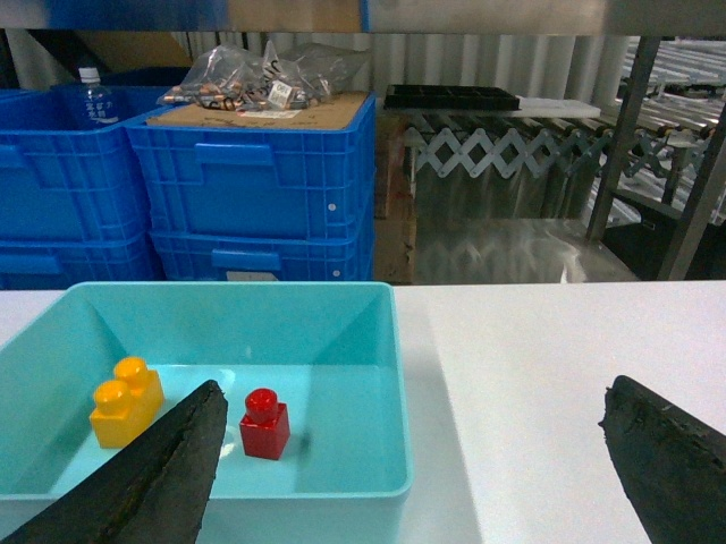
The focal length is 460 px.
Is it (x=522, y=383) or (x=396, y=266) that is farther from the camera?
(x=396, y=266)

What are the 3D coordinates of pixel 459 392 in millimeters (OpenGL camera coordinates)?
(93, -111, -463)

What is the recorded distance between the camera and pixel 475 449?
0.402m

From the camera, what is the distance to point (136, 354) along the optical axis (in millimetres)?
480

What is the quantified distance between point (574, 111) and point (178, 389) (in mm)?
1703

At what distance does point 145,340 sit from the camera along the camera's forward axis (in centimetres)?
47.3

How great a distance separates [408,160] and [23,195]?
1090 millimetres

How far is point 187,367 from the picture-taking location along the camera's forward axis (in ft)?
1.586

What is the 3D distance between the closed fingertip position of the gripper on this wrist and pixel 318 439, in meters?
0.328

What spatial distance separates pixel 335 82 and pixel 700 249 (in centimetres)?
101.6

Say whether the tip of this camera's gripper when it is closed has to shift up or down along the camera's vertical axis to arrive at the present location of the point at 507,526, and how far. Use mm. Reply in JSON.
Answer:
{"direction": "down", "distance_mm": 160}

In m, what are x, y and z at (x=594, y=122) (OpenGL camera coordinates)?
(0.803, 0.571, -1.605)

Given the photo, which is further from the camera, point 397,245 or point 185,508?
point 397,245

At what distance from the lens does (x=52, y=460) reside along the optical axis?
0.379 meters

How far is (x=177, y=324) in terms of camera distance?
0.465 meters

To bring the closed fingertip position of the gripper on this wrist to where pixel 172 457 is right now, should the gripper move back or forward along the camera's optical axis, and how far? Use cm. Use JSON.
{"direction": "back", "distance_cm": 2.5}

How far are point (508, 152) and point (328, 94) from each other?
0.895 m

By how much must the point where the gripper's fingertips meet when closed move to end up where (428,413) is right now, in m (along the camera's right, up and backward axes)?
(0.048, -0.101, -0.335)

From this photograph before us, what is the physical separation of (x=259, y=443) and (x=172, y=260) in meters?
0.434

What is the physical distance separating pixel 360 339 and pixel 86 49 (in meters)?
1.386

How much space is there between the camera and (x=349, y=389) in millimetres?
459

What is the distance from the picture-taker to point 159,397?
0.426 m

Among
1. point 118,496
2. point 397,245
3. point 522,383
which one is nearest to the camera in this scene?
point 118,496

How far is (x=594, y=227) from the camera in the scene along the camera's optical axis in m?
1.411

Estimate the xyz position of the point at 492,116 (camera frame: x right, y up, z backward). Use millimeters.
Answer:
(432, 583, -1578)

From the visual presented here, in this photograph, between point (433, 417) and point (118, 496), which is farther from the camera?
point (433, 417)

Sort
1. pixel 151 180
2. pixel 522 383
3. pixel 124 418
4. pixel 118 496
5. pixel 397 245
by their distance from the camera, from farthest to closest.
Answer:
1. pixel 397 245
2. pixel 151 180
3. pixel 522 383
4. pixel 124 418
5. pixel 118 496
